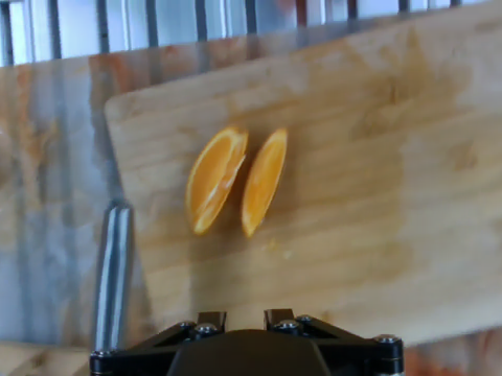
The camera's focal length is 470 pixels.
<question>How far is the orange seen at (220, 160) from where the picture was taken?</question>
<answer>33.9 centimetres</answer>
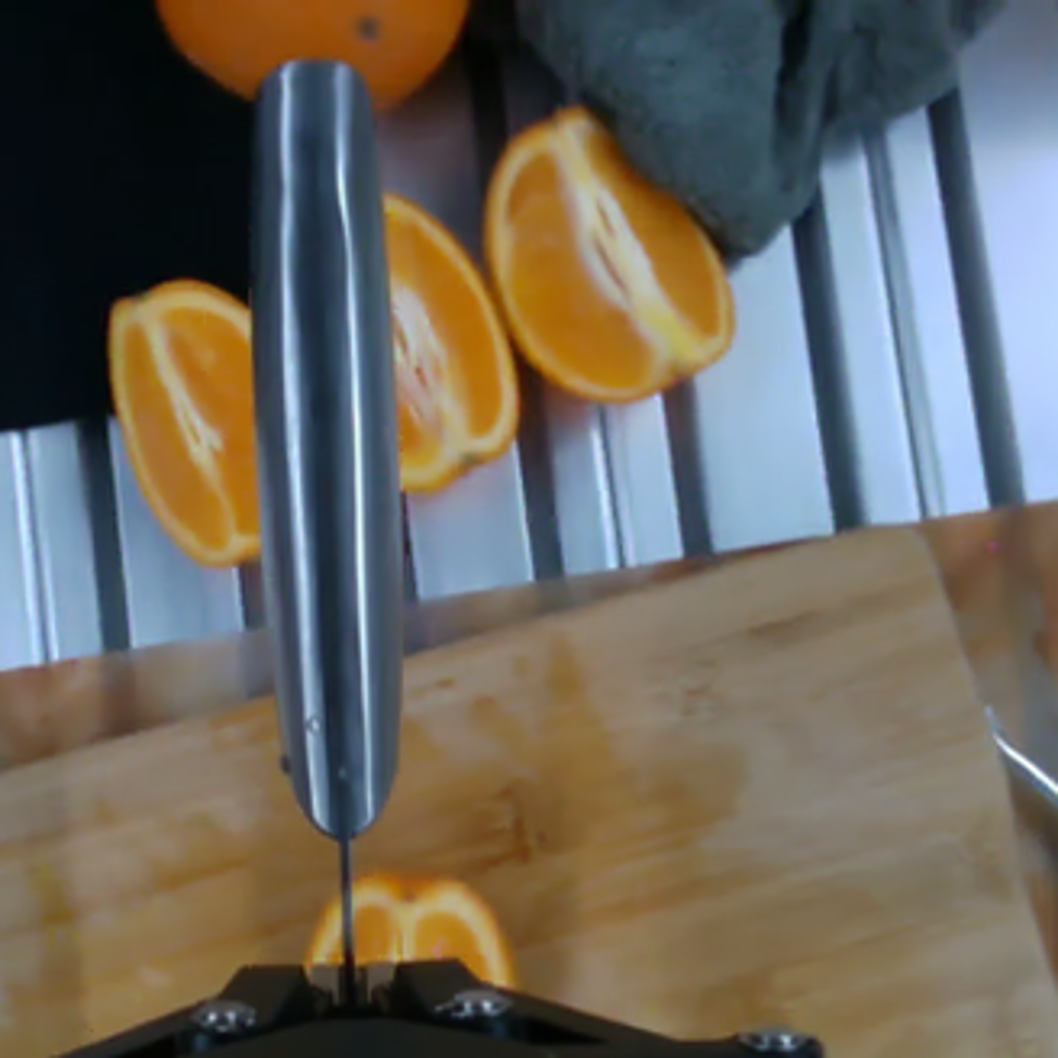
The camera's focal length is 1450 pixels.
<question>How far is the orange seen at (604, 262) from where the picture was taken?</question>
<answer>36.1 centimetres</answer>
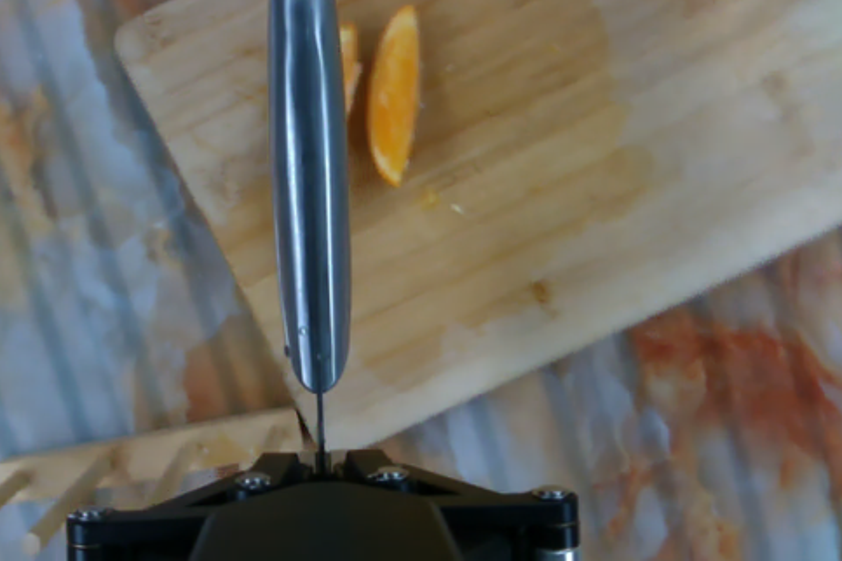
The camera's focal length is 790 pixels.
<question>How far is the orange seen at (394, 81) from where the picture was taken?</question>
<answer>35.9 centimetres</answer>
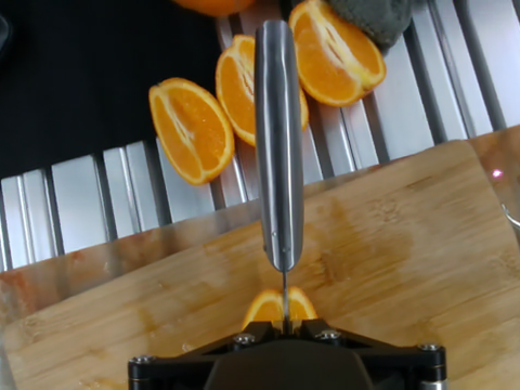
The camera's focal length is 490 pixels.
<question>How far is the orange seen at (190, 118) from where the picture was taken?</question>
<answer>32.6 centimetres</answer>
